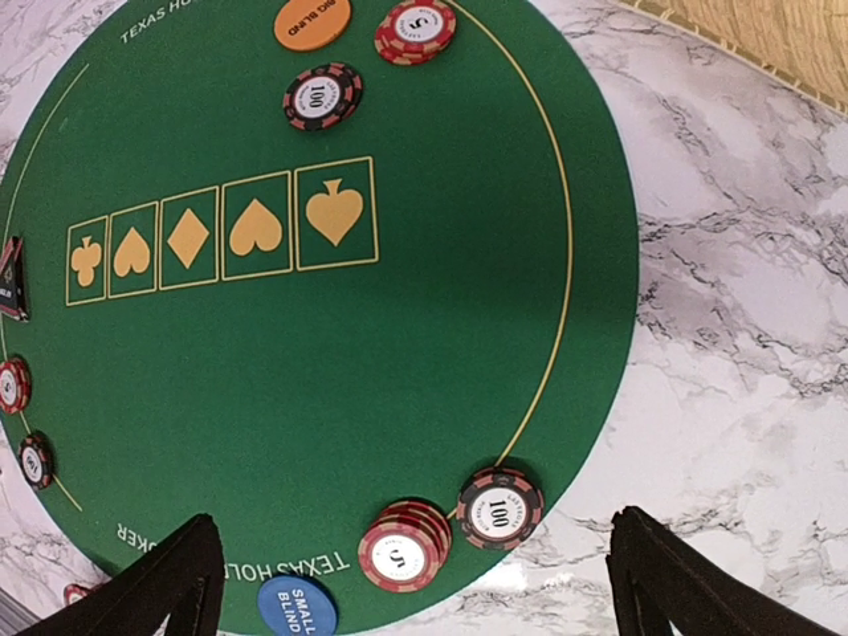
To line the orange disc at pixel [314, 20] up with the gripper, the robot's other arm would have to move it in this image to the right.
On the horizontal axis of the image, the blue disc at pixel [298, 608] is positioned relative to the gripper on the left.
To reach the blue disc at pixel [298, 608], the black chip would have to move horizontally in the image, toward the left.
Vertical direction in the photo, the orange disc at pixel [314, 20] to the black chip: down.
